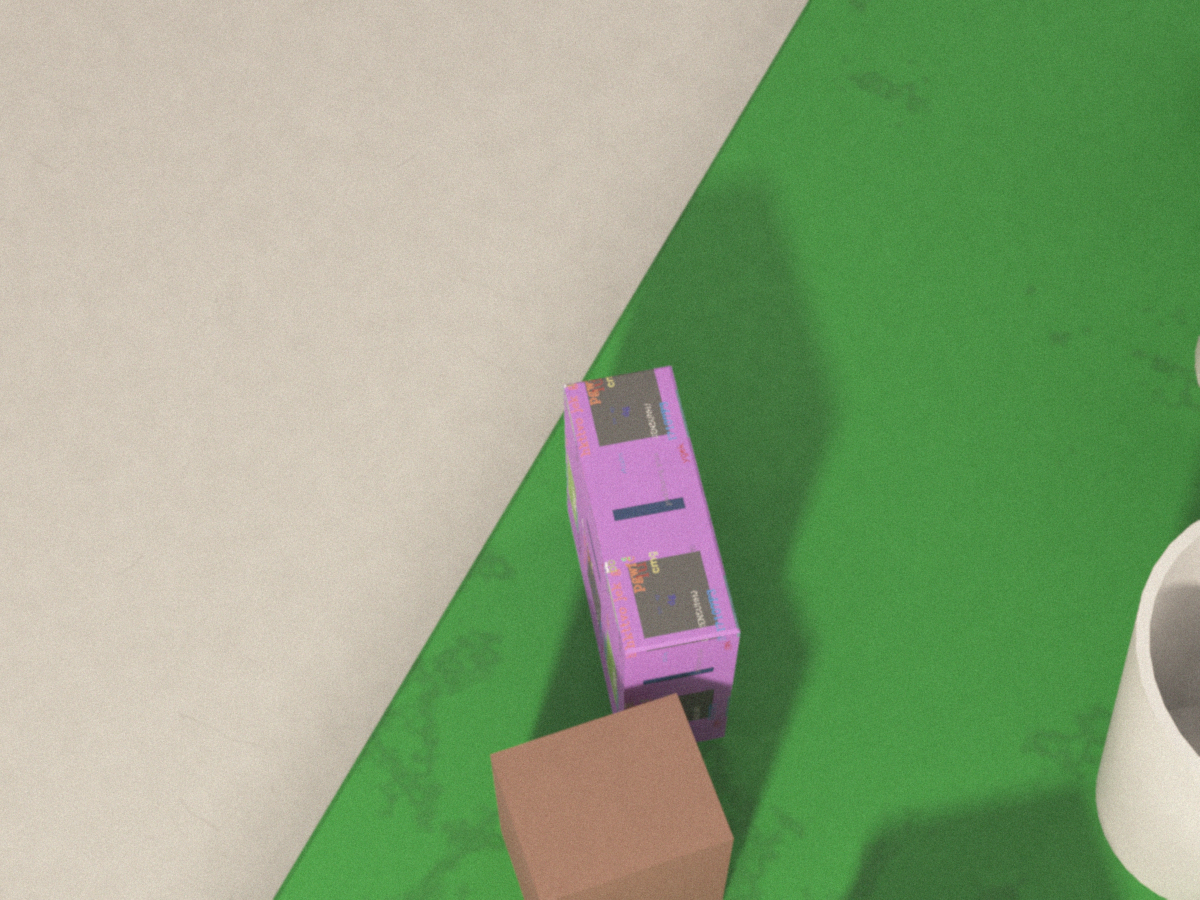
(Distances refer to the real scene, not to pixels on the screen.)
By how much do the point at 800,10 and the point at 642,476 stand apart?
1.167 metres

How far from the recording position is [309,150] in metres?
1.553

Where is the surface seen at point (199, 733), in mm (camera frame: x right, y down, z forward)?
(-261, 185, 1330)

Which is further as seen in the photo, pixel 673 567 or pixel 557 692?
pixel 557 692

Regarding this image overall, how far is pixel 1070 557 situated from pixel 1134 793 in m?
0.102

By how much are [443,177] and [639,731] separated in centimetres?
108.5

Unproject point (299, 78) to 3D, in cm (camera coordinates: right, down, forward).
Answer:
(-23.4, -28.9, 158.6)

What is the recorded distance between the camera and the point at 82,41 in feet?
5.262

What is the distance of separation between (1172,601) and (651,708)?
0.130 metres

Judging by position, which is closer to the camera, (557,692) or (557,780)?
(557,780)

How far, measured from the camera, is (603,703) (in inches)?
22.28

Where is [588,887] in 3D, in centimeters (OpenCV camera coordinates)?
(-0.3, 10.3, 48.1)

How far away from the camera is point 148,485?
4.649ft

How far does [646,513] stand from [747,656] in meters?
0.080

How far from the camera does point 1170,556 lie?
0.474 m

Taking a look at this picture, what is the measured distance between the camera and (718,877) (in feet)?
1.680

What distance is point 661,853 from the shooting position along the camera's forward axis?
1.590 feet

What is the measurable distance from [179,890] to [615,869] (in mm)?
860

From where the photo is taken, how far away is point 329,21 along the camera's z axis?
161.3cm

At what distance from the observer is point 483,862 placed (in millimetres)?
544

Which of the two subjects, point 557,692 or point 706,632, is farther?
point 557,692
